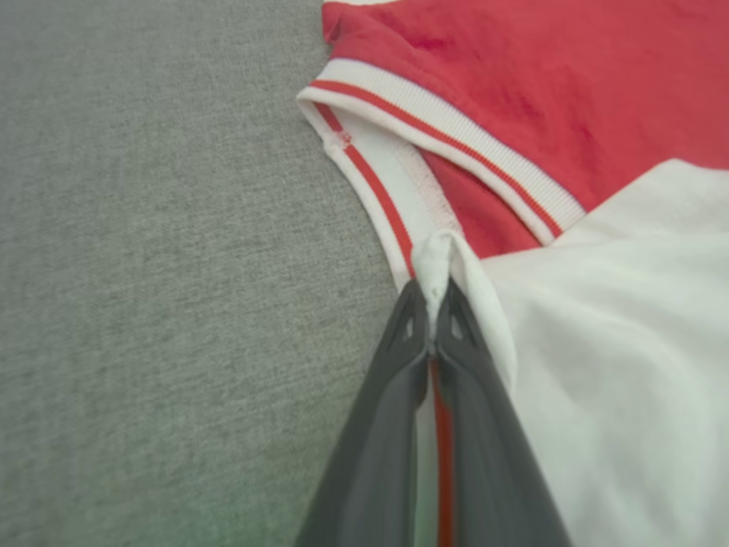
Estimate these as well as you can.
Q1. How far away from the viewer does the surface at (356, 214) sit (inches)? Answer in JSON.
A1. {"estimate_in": 4.5}

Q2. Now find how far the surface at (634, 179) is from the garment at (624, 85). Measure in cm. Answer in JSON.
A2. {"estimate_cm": 4.4}

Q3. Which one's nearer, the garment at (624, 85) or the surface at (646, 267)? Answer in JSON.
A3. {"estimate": "surface at (646, 267)"}

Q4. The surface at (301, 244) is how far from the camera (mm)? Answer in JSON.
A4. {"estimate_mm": 111}

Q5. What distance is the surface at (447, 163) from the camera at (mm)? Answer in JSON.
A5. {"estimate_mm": 113}

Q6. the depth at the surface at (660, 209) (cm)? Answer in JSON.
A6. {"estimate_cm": 9.9}

